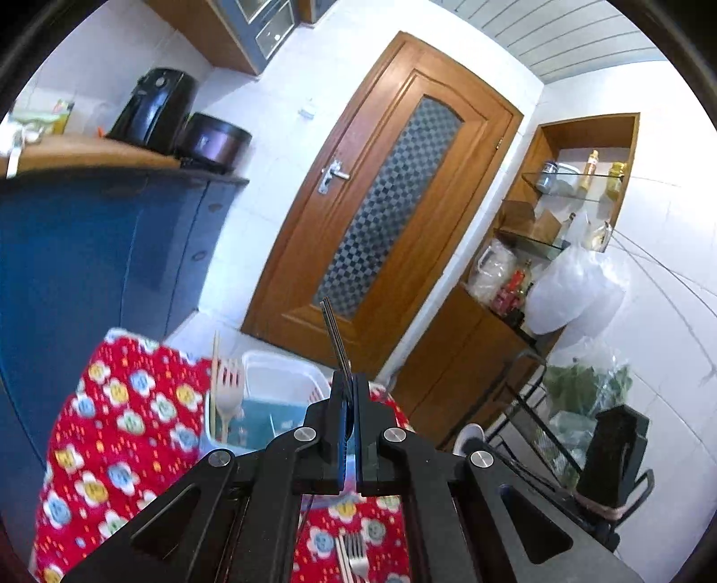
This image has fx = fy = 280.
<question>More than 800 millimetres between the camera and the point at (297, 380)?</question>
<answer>no</answer>
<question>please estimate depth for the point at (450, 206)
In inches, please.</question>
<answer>52.4 inches</answer>
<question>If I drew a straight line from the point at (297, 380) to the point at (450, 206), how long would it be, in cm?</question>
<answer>127.1 centimetres</answer>
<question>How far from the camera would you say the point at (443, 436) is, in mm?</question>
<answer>986 millimetres</answer>
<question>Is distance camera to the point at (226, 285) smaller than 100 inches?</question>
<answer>yes</answer>
